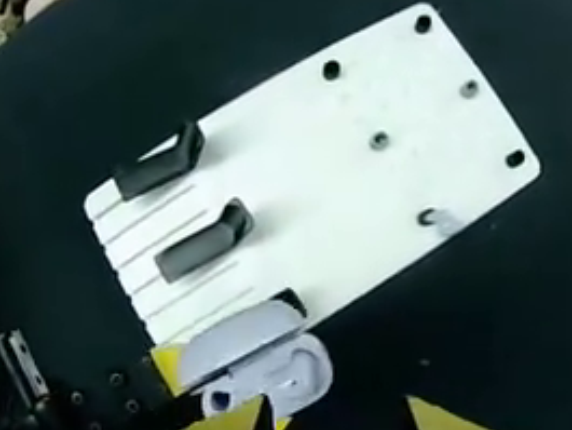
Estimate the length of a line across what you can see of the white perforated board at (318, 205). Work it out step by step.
Physical size ~ 15.9 cm
Endpoints: (252, 91), (369, 291)
Size in pixels = sqrt((369 - 252)**2 + (291 - 91)**2) = 232 px
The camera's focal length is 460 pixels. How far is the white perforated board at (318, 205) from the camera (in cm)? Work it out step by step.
Depth = focal length * physical size / size in pixels = 460 * 15.9 / 232 = 31.5 cm
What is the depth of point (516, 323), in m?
0.310
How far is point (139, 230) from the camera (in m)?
0.293
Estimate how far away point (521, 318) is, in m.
0.310
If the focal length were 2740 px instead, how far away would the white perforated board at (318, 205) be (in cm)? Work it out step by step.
Depth = focal length * physical size / size in pixels = 2740 * 15.9 / 232 = 187.8 cm
